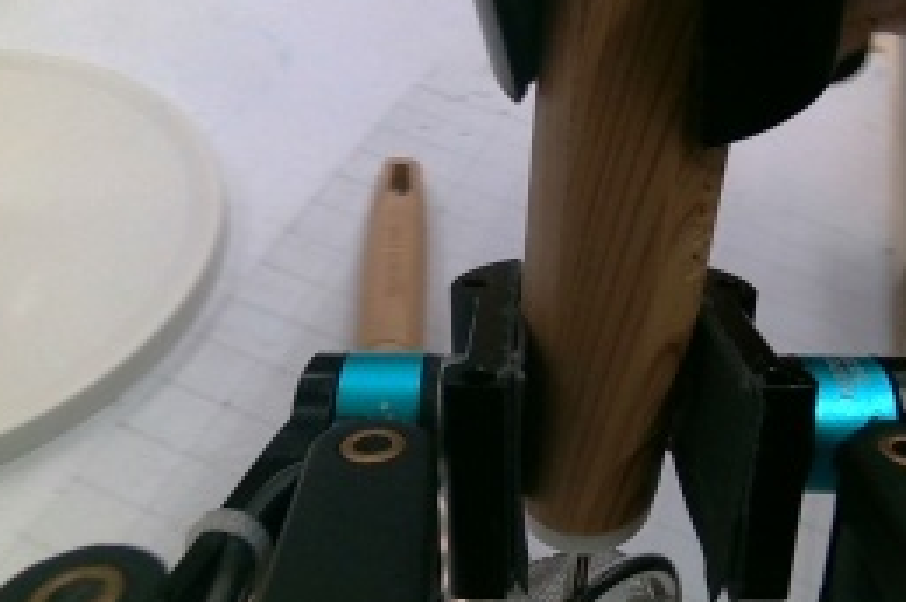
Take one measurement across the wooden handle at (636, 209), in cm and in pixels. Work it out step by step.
Physical span ~ 2.1 cm
Edges: (529, 203), (714, 215)
Span in the image = sqrt((714 - 529)**2 + (215 - 203)**2) = 185 px
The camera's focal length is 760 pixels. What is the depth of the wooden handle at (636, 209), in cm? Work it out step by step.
Depth = focal length * physical span / span in the image = 760 * 2.1 / 185 = 8.6 cm
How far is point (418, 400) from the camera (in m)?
0.085
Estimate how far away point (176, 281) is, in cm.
25.9
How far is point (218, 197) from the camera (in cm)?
28.9
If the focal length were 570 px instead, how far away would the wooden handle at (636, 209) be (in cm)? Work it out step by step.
Depth = focal length * physical span / span in the image = 570 * 2.1 / 185 = 6.5 cm
